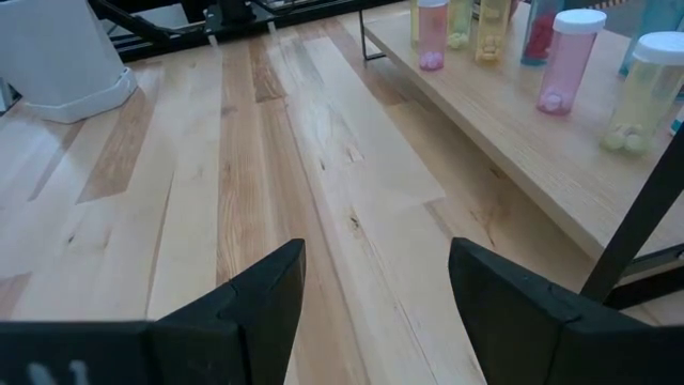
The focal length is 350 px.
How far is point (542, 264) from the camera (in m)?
0.208
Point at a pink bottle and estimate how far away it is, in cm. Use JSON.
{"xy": [431, 59], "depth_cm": 31.7}
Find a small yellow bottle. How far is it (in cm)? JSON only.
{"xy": [487, 47], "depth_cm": 30.9}
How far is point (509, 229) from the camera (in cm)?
23.2
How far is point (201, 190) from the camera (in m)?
0.308
